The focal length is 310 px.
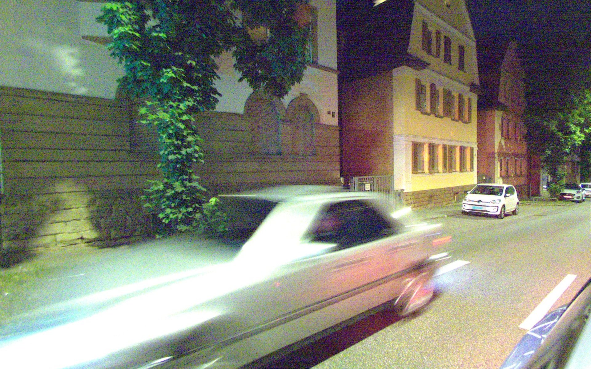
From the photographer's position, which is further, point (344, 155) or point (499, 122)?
point (499, 122)

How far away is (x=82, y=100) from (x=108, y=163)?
1.32 meters

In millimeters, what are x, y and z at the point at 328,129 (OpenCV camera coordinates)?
(1328, -1788, 11061)

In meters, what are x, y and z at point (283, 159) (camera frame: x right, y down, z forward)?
(-0.26, -0.65, 9.78)

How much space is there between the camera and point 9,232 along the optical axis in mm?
5544

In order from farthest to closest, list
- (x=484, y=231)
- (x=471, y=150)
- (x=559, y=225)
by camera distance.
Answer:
1. (x=471, y=150)
2. (x=559, y=225)
3. (x=484, y=231)

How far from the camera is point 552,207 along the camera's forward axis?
19.0 metres

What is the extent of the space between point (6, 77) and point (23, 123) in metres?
0.82

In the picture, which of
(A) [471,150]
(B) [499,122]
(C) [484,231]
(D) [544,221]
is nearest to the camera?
(C) [484,231]

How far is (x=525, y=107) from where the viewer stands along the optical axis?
27.9 meters

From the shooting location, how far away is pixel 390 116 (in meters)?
15.2

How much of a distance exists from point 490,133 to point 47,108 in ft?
87.2

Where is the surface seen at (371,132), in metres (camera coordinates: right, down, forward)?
(4.22, -2.42, 16.03)

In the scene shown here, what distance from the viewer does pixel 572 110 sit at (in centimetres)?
2482

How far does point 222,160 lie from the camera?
27.4 ft

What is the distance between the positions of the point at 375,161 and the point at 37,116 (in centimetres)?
1369

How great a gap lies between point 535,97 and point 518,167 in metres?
6.92

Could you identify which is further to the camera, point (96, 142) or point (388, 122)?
point (388, 122)

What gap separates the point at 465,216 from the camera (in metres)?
13.0

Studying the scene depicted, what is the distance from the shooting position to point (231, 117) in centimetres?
852

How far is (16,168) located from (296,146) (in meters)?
7.09

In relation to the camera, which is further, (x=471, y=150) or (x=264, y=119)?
(x=471, y=150)

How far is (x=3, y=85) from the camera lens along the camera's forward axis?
551 cm
